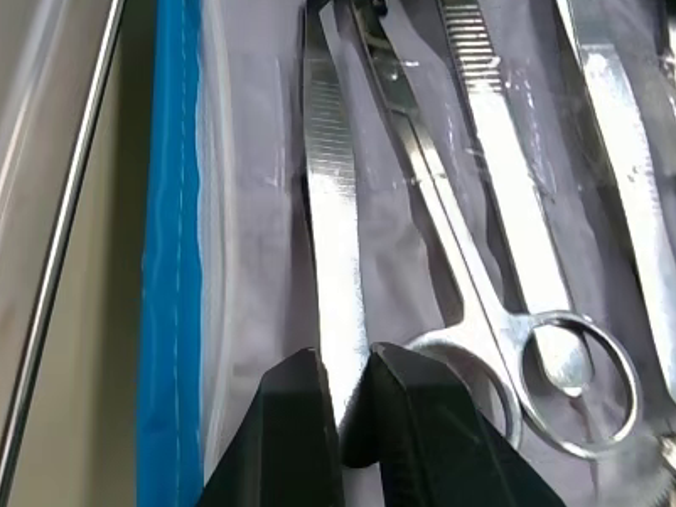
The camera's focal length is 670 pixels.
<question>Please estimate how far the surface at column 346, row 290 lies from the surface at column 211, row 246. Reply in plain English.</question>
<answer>approx 1.0 inches</answer>
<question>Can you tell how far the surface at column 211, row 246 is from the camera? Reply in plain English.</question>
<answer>Roughly 4.6 inches from the viewpoint.</answer>
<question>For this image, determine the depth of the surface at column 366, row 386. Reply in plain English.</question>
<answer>It's about 4.0 inches away.</answer>
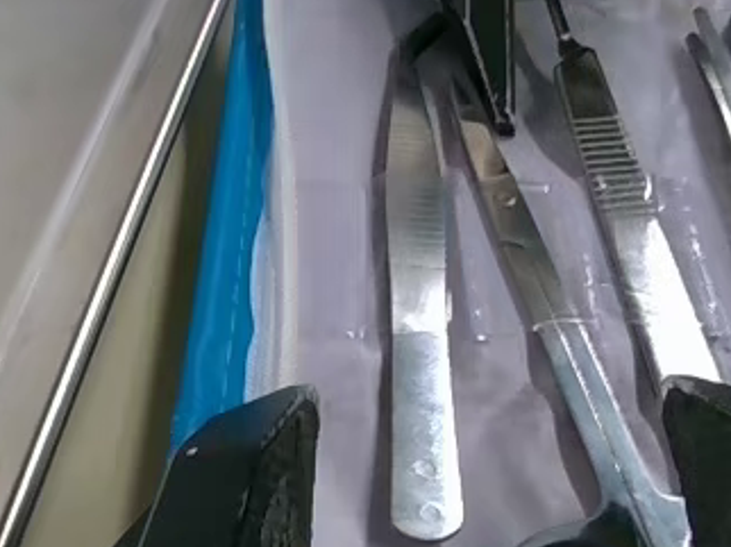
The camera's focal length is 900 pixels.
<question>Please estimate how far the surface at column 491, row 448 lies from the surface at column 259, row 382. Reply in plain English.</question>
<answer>approx 1.3 inches</answer>
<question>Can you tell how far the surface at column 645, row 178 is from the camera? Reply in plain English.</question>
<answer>Roughly 6.0 inches from the viewpoint.</answer>
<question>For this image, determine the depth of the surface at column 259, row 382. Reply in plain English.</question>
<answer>It's about 5.1 inches away.</answer>
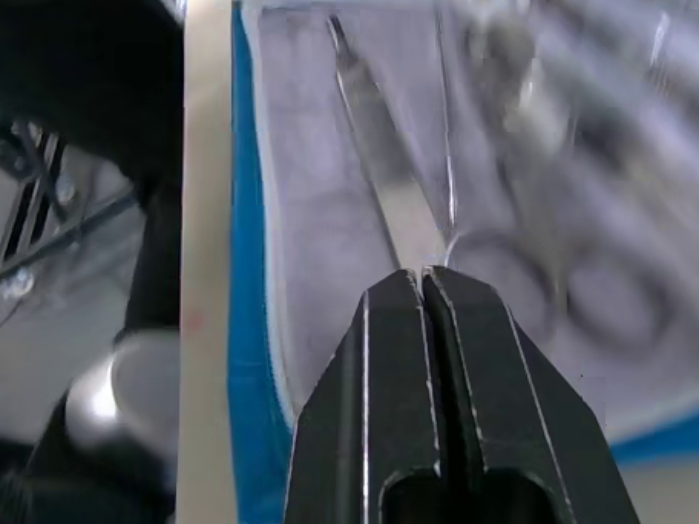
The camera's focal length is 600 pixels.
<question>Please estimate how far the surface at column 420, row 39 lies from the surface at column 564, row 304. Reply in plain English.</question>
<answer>approx 3.5 inches</answer>
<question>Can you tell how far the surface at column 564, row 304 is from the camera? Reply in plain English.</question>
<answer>Roughly 4.3 inches from the viewpoint.</answer>
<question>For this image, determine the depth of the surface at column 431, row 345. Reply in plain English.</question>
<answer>It's about 2.7 inches away.</answer>
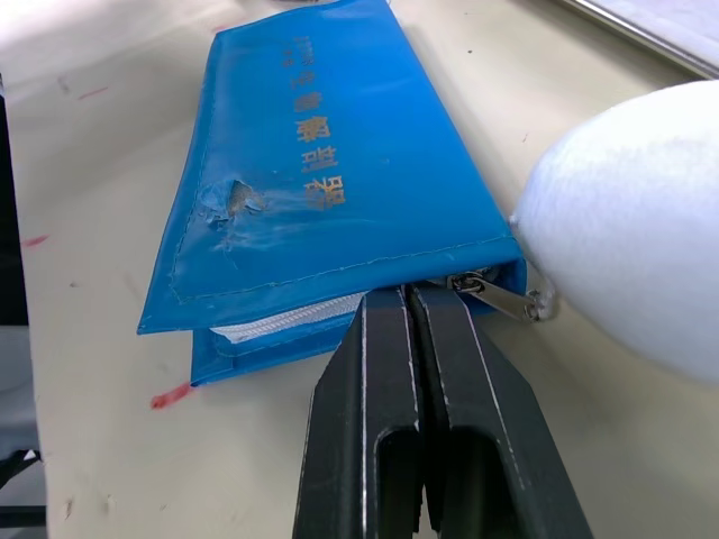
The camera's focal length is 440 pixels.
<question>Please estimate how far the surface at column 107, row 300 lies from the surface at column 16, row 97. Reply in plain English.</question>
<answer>approx 8.0 inches</answer>
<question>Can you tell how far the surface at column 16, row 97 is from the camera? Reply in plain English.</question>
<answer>Roughly 10.0 inches from the viewpoint.</answer>
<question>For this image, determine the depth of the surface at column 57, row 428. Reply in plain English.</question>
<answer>It's about 4.4 inches away.</answer>
